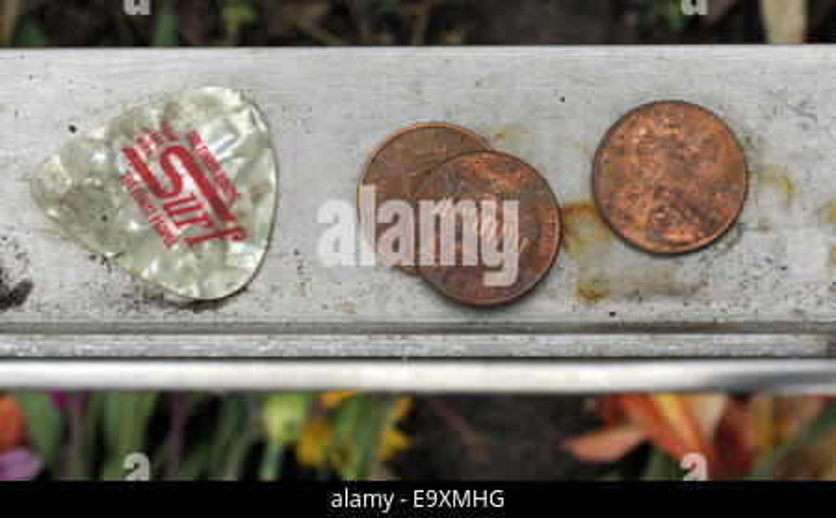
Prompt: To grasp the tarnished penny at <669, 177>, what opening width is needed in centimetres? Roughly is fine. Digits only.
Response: 2

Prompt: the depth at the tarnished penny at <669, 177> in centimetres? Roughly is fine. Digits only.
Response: 11

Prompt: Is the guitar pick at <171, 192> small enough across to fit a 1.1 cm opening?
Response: No.

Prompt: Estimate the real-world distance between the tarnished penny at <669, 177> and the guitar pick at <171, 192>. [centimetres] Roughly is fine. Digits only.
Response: 6

